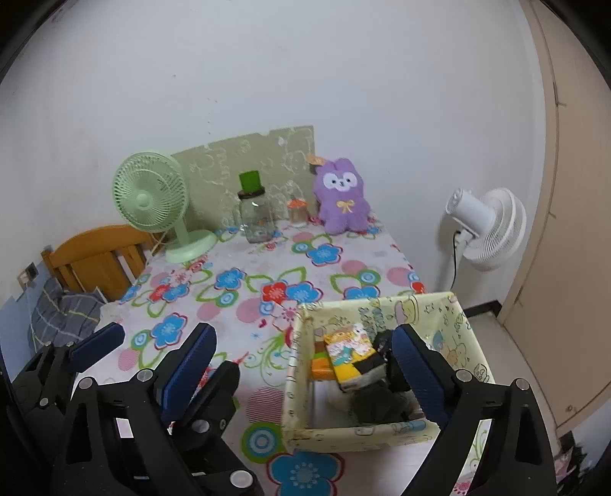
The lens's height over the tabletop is 29.0 cm.
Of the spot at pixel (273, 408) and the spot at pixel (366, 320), the spot at pixel (366, 320) is higher.
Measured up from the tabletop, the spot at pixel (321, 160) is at 17.3 cm.
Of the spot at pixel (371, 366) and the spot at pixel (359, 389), the spot at pixel (371, 366) is higher.
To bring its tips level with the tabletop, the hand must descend 18.8 cm.
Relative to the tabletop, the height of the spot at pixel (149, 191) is 22.3 cm.
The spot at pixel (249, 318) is 0.0 cm above the tabletop.
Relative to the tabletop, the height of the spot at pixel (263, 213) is 7.7 cm.
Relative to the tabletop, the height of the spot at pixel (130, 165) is 30.0 cm.
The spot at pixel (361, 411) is 5.0 cm above the tabletop.
